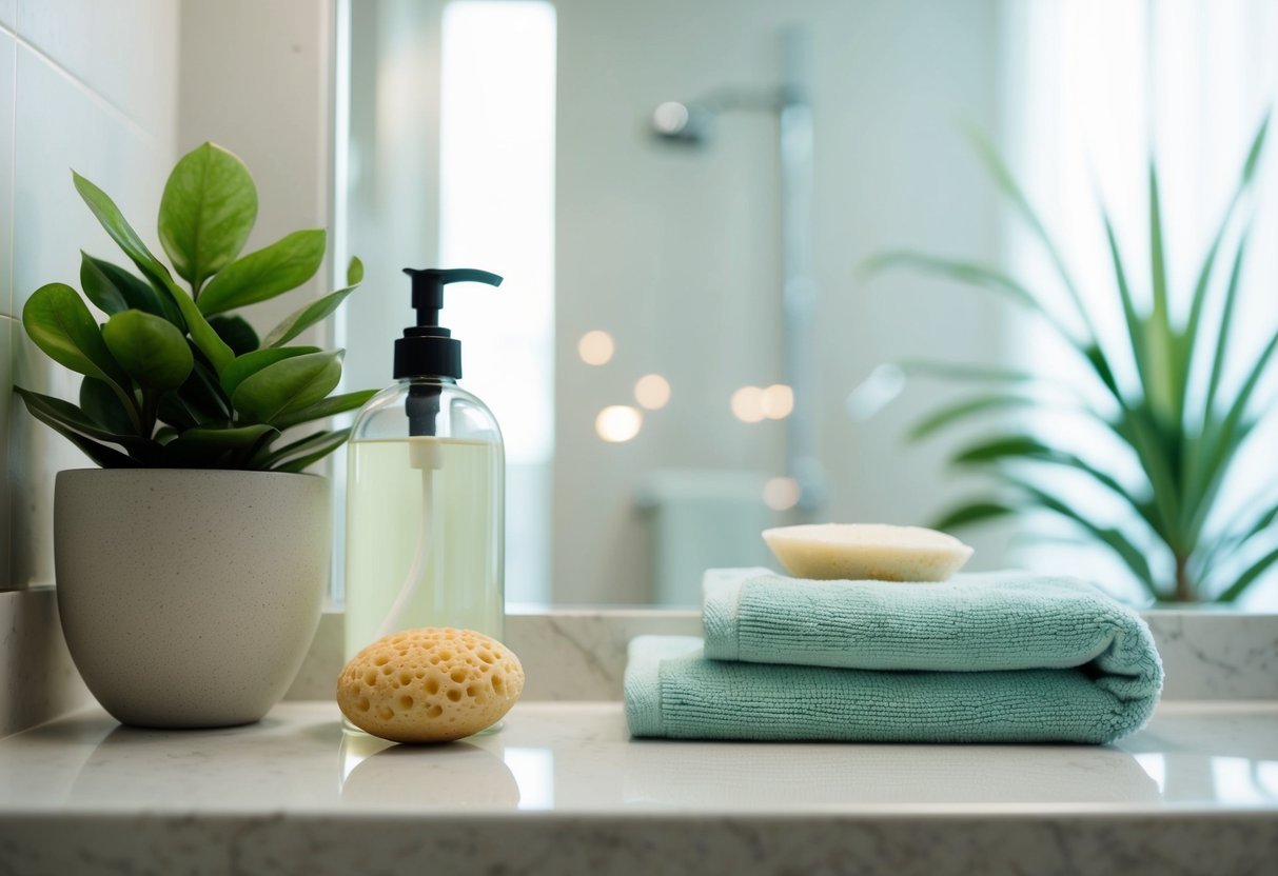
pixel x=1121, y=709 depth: 72.2 centimetres
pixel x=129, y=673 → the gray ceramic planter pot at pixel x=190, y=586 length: 4.6 centimetres
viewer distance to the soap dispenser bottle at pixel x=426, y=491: 76.9 centimetres
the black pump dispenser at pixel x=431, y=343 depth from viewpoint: 77.2 centimetres
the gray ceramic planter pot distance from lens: 72.2 centimetres
